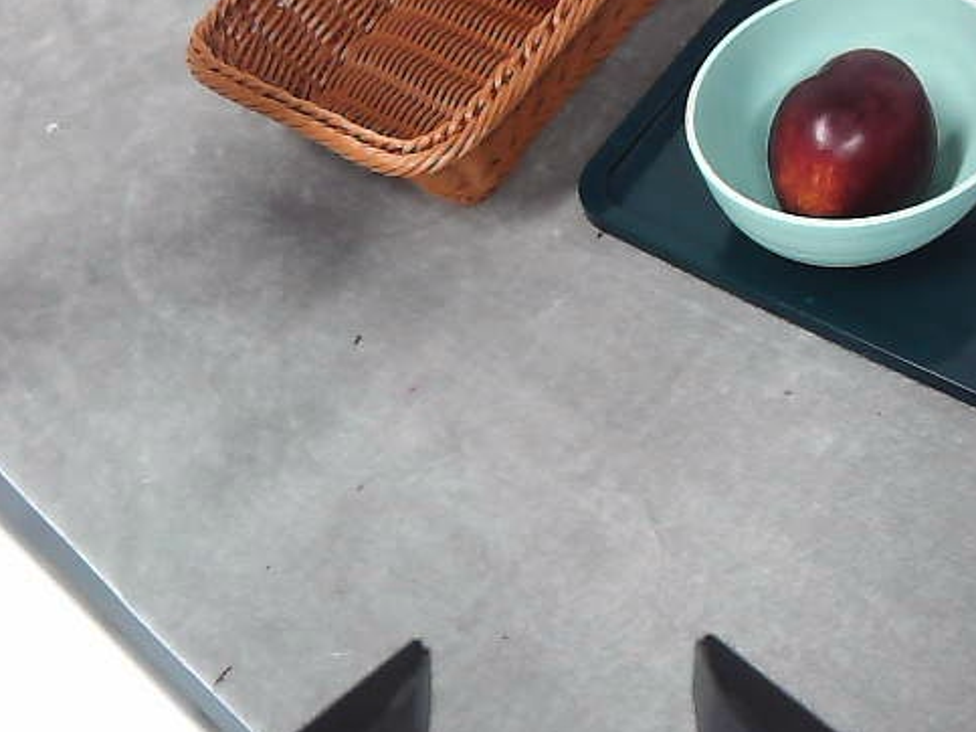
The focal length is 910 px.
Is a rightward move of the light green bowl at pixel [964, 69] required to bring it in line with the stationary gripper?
no
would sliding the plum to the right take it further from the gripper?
yes
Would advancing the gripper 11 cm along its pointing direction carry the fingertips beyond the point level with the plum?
no
